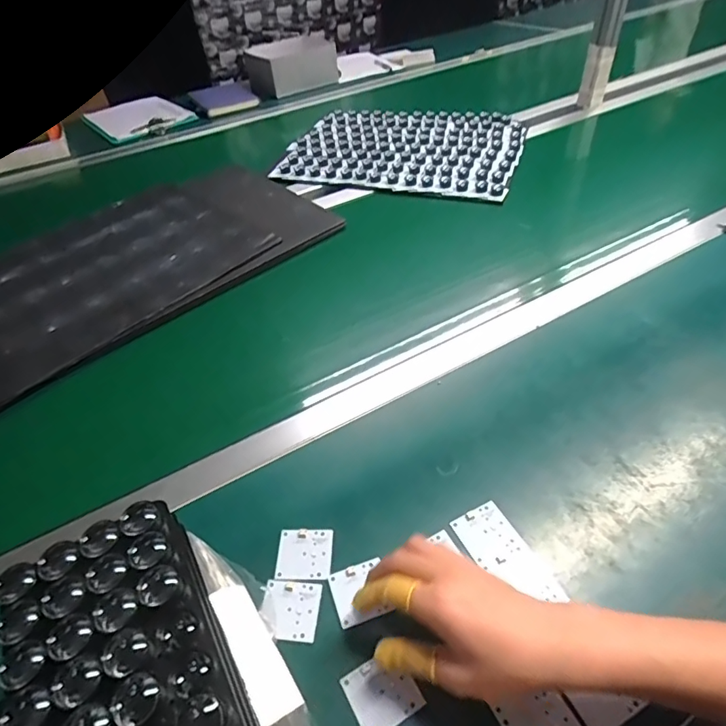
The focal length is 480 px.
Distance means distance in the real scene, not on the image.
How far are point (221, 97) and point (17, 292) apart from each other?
82.7 cm

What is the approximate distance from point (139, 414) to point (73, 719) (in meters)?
0.560

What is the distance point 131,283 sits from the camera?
0.701 metres

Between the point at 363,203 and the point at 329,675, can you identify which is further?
the point at 363,203

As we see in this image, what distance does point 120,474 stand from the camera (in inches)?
28.62

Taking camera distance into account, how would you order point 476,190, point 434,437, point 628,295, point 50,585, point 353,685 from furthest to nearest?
point 476,190 → point 628,295 → point 434,437 → point 353,685 → point 50,585

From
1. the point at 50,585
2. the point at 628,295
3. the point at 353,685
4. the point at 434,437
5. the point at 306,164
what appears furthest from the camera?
the point at 306,164

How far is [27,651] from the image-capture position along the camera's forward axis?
0.820 feet

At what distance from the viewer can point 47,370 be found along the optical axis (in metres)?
0.601

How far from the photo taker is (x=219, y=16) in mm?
2033

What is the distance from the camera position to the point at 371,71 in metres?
1.395

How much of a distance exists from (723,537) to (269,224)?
28.39 inches

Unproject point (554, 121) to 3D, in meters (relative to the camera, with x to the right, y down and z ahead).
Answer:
(0.424, -0.536, 1.073)

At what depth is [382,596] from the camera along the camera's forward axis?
0.332m

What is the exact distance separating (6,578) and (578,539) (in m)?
0.416

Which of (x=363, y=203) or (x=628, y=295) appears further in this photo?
(x=363, y=203)

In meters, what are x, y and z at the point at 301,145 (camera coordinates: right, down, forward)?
(-0.131, -0.460, 1.020)

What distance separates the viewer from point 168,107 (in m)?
1.283

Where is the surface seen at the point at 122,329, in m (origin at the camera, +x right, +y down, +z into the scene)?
(-0.317, -0.045, 0.638)

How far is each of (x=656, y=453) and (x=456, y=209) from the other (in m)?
0.525

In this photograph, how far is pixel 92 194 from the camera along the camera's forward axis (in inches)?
43.96

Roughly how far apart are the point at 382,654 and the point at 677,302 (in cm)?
54.0

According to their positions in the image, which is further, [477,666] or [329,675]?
[329,675]
